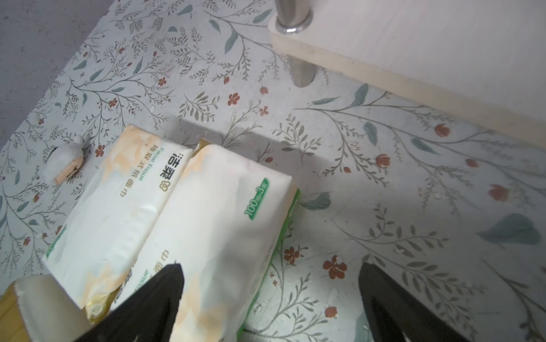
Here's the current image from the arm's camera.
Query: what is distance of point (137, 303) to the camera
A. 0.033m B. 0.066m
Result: B.
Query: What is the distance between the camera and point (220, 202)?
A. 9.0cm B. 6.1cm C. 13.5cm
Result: C.
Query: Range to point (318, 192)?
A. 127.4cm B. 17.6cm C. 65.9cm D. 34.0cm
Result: B.
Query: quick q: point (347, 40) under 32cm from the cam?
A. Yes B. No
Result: A.
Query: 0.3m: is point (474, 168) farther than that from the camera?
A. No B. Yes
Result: A.
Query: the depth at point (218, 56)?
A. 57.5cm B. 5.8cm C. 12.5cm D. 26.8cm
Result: D.
